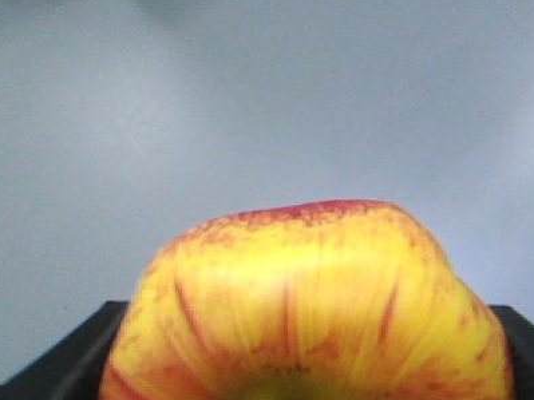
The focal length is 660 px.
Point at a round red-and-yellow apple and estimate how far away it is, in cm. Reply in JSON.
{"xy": [308, 375], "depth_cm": 9.5}
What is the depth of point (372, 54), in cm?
139.8
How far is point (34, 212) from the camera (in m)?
1.336
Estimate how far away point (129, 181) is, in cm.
133.9
